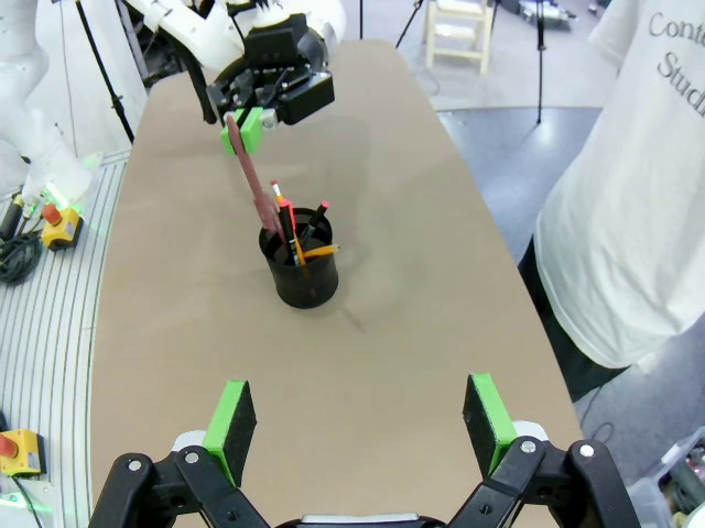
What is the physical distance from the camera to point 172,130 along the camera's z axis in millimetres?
721

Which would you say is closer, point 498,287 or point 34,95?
point 498,287

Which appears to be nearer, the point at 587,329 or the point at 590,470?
the point at 590,470

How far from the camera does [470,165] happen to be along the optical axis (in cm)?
198.3

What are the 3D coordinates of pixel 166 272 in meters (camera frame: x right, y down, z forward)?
(-0.269, -0.002, 0.540)

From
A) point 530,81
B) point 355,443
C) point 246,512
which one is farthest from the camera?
point 530,81

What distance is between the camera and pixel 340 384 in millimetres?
449

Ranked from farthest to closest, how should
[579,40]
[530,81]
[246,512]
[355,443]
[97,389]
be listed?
[579,40] → [530,81] → [97,389] → [355,443] → [246,512]

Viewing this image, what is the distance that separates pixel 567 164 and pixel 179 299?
86.18 inches

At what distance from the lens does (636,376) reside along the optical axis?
4.180 feet

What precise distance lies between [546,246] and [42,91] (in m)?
1.825

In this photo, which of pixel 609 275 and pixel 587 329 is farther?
pixel 587 329

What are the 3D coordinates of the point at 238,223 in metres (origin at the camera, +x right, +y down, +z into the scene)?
(-0.171, -0.075, 0.582)

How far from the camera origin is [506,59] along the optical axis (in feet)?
8.640

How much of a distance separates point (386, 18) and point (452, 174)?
10.243 feet

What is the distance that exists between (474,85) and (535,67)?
27.87 inches

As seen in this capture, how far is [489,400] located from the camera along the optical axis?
113 millimetres

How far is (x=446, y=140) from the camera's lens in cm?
66.7

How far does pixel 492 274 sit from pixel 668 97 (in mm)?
330

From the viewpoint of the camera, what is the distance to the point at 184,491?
0.291ft

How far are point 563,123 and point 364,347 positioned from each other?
243.5 centimetres

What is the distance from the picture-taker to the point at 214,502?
7.9cm

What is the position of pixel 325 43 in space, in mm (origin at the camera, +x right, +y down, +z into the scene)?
(-31, -265, 408)
